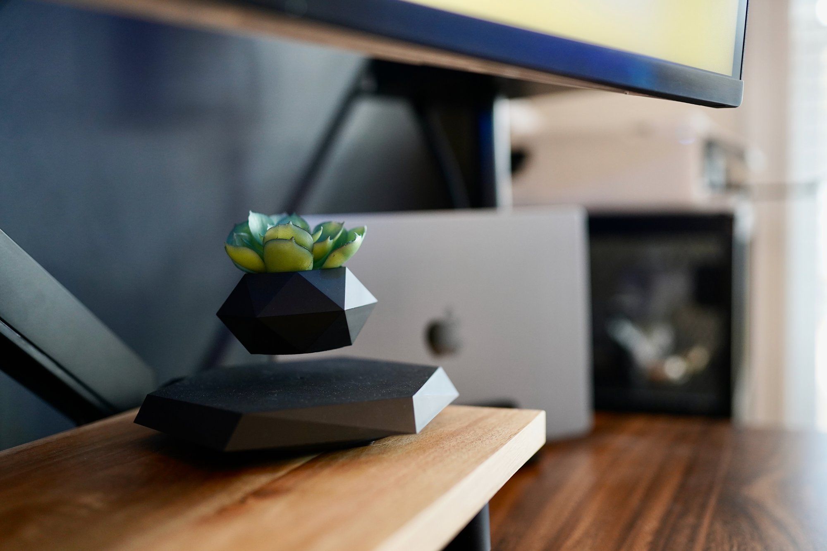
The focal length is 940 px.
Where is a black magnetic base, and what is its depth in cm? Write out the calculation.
Position in the image: (298, 403)
Edges: (135, 418), (455, 393)
Apparent span = sqrt((455 - 135)^2 + (418 - 393)^2) = 321 px
Real span ≈ 17.4 cm
Depth = focal length * real span / apparent span = 940 * 17.4 / 321 = 51.0 cm
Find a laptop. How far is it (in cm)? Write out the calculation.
Position in the image: (483, 303)
Edges: (309, 218), (589, 360)
Apparent span = sqrt((589 - 309)^2 + (360 - 218)^2) = 314 px
Real span ≈ 28.8 cm
Depth = focal length * real span / apparent span = 940 * 28.8 / 314 = 86.2 cm
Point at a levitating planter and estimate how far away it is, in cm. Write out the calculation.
Position in the image: (296, 323)
Edges: (221, 450), (365, 229)
Apparent span = sqrt((365 - 221)^2 + (450 - 229)^2) = 264 px
Real span ≈ 14.9 cm
Depth = focal length * real span / apparent span = 940 * 14.9 / 264 = 53.1 cm
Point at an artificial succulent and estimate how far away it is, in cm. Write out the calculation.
Position in the image: (290, 244)
Edges: (224, 244), (359, 244)
Apparent span = 359 - 224 = 135 px
Real span ≈ 7.9 cm
Depth = focal length * real span / apparent span = 940 * 7.9 / 135 = 55.0 cm
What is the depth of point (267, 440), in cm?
48.3
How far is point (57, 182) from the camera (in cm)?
72.5
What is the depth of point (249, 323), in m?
0.527
